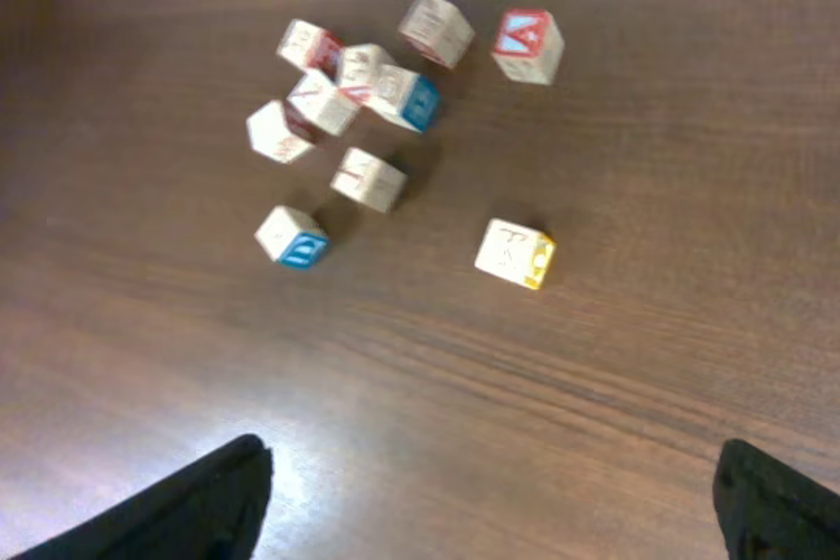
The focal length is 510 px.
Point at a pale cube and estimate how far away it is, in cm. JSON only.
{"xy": [293, 238], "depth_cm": 34.8}
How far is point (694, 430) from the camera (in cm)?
25.8
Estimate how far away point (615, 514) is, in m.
0.266
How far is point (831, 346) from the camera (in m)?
0.241
